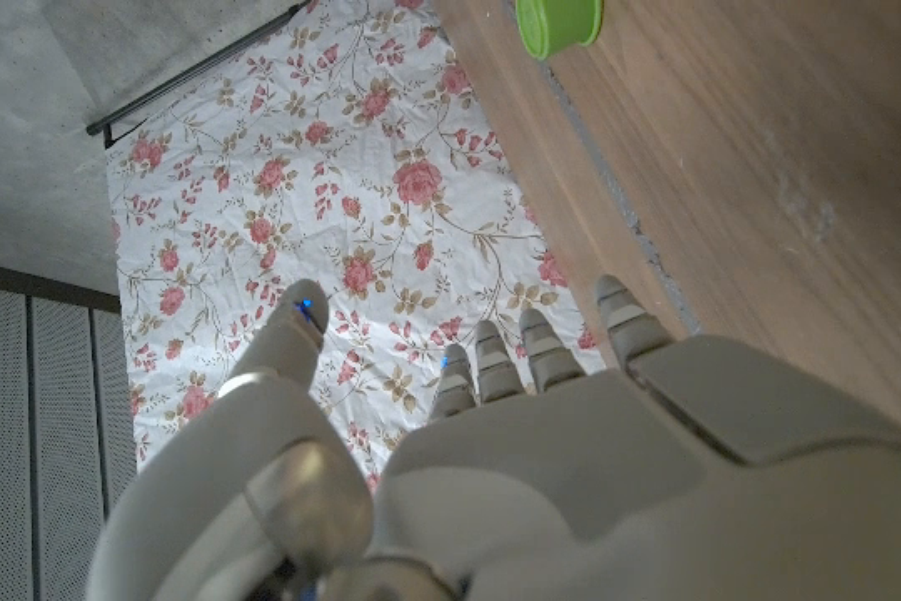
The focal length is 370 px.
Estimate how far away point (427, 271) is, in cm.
59.5
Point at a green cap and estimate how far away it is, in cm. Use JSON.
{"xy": [556, 25], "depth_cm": 21.2}
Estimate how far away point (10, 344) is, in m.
1.15
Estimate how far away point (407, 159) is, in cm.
64.2
